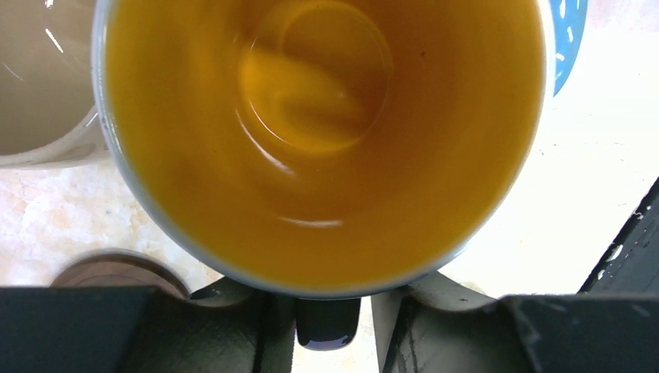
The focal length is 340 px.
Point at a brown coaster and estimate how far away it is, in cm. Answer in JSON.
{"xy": [117, 268], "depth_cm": 19.7}
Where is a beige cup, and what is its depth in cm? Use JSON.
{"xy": [51, 22], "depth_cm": 15.7}
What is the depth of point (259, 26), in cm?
11.5
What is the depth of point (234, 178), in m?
0.093
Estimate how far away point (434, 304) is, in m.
0.062
